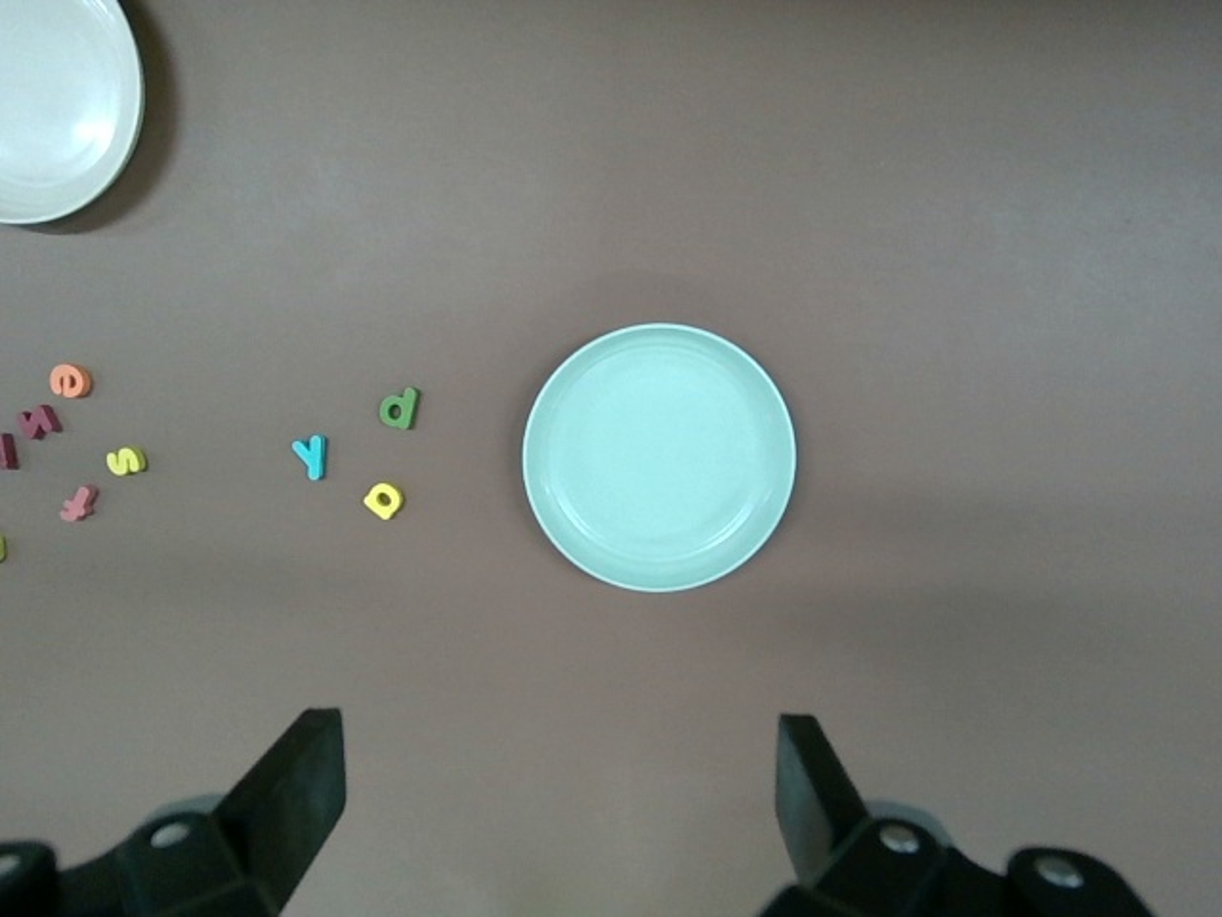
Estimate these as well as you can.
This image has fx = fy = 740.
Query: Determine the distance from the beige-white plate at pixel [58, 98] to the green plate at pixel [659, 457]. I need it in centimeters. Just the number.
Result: 50.7
